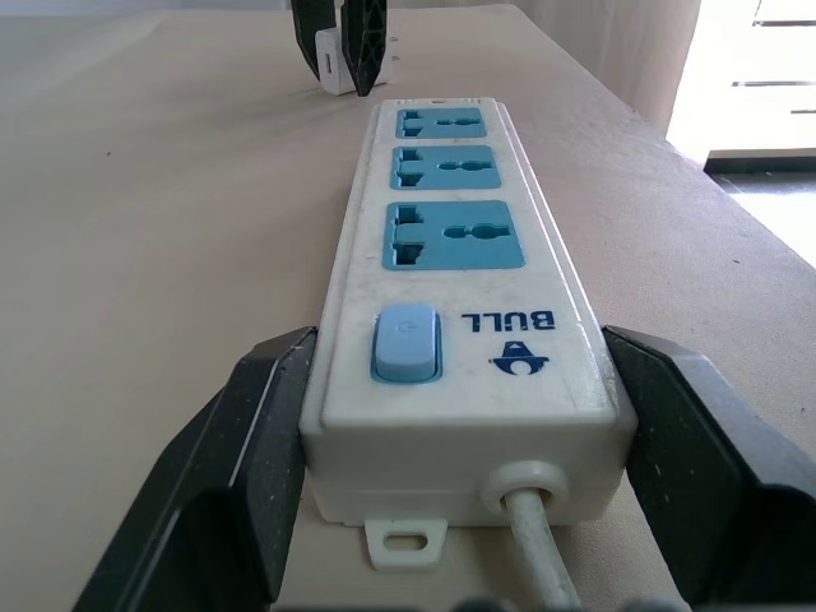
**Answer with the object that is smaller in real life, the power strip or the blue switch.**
the blue switch

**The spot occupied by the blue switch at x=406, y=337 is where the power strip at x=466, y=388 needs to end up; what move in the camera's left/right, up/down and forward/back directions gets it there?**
1.0 centimeters left, 0.8 centimeters up, 0.6 centimeters forward

